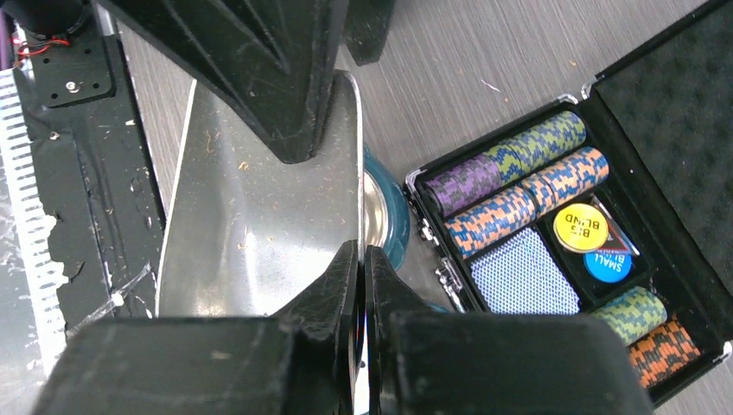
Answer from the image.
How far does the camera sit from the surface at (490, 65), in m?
approximately 0.429 m

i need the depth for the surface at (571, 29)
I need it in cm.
approximately 44.6 cm

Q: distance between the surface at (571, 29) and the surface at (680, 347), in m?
approximately 0.363 m

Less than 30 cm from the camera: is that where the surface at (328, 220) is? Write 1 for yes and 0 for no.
1

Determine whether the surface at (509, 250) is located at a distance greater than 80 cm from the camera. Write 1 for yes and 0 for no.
0

